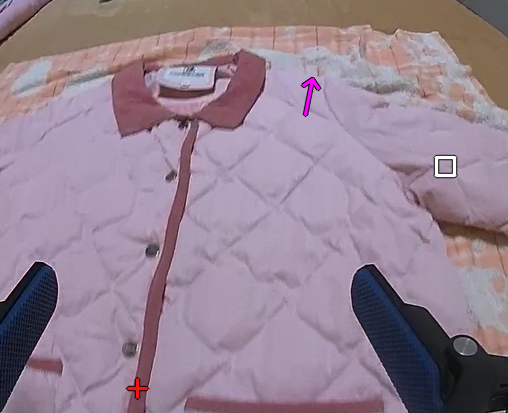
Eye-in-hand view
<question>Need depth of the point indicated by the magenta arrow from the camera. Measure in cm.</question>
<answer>48.8 centimeters</answer>
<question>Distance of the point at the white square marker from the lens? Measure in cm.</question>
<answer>34.1 centimeters</answer>
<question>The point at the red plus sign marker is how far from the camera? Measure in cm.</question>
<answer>22.8 centimeters</answer>
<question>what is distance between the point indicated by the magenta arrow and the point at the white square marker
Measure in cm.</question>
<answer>23.4 centimeters</answer>
